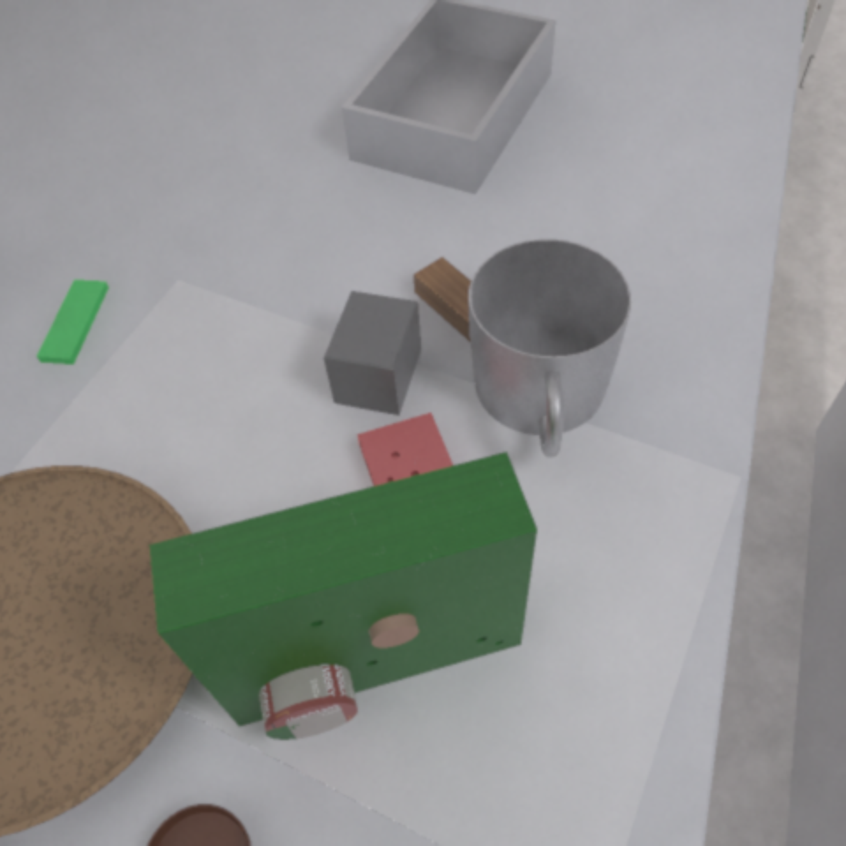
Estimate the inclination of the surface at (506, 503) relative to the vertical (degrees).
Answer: Roughly 90 degrees
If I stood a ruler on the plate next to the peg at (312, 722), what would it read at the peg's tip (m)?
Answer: Roughly 0.019 meters
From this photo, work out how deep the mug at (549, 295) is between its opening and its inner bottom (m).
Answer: Roughly 0.082 meters
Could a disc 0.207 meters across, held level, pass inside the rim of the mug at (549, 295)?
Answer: No
